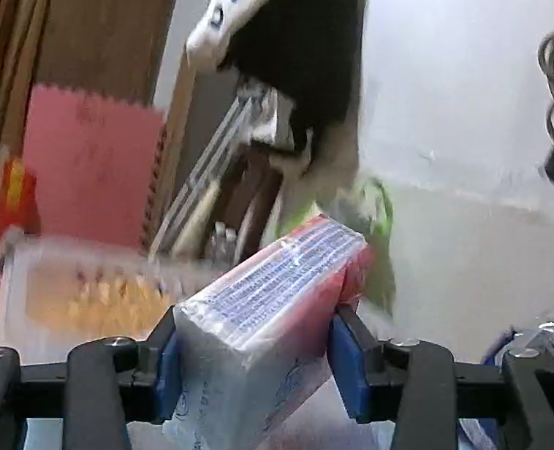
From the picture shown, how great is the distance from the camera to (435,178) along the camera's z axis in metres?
1.152

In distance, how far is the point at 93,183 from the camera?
105.36 inches

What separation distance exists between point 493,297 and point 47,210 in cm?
225.6

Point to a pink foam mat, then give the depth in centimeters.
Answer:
(90, 172), 266.2 centimeters

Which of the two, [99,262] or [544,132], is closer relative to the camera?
[99,262]

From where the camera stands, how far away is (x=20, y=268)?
31.6 centimetres

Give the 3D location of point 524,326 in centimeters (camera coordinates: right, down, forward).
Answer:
(43.8, 18.3, 88.7)

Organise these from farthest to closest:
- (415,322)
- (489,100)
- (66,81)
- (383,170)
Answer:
(66,81), (383,170), (415,322), (489,100)

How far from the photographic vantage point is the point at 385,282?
1.243m

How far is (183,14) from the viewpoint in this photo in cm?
279.0

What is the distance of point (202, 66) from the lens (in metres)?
1.286

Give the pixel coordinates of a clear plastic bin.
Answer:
[83,296]

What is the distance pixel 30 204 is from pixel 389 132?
186.7 cm

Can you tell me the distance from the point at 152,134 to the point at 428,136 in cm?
190.9

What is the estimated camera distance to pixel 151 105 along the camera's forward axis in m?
2.858

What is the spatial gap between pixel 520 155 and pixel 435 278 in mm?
314

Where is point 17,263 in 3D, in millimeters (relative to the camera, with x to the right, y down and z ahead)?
(-165, 26, 320)

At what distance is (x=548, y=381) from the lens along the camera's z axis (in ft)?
0.298

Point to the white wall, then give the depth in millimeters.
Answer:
[465, 52], 1099 millimeters

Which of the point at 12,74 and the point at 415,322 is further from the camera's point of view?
the point at 12,74
